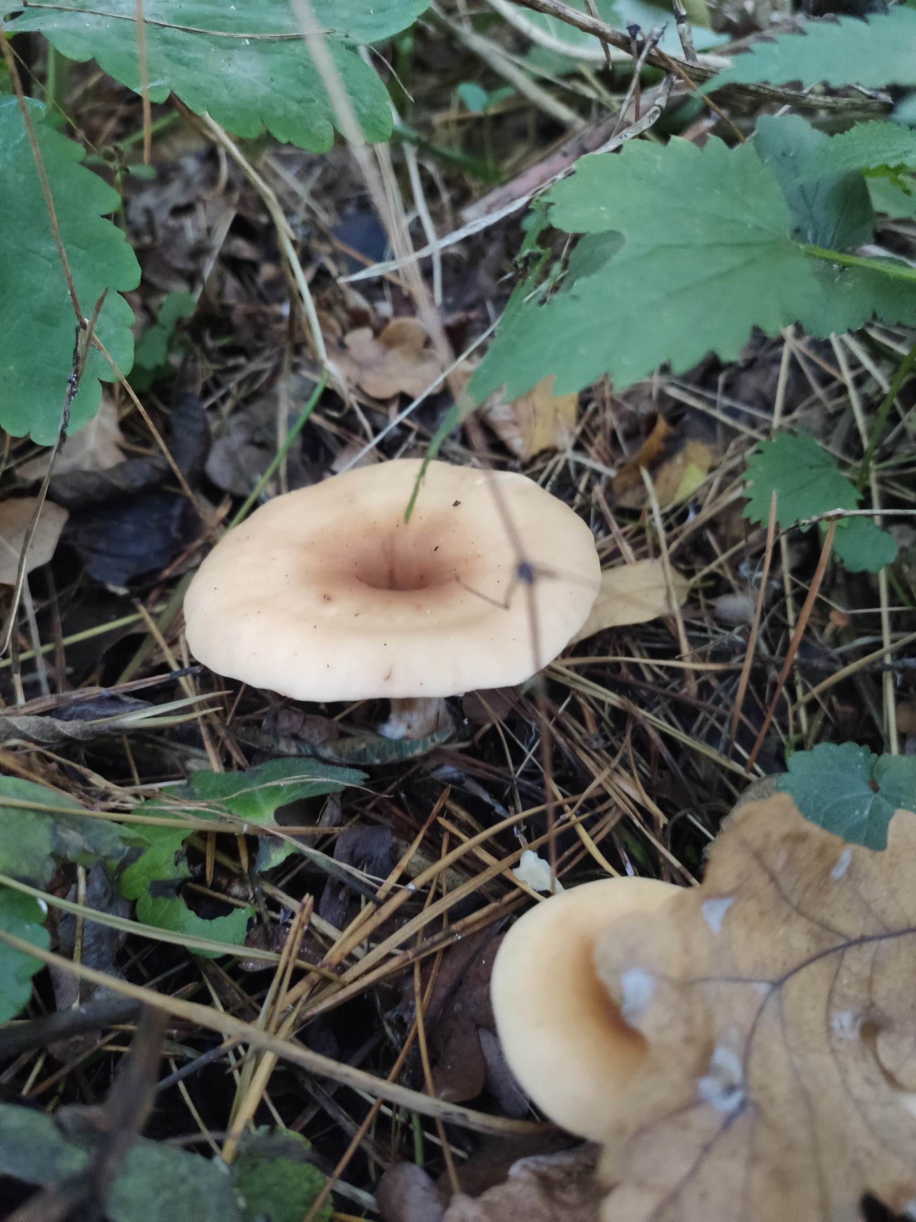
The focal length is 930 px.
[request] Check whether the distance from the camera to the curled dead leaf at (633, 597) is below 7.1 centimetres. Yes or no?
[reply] No
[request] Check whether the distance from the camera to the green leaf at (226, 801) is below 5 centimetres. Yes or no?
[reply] No
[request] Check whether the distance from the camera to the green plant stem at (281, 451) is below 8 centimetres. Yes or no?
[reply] No
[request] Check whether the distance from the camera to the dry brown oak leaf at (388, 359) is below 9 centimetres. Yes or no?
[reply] No
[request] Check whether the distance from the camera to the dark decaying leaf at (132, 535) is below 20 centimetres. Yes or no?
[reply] Yes
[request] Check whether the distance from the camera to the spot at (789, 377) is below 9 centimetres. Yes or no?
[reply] No
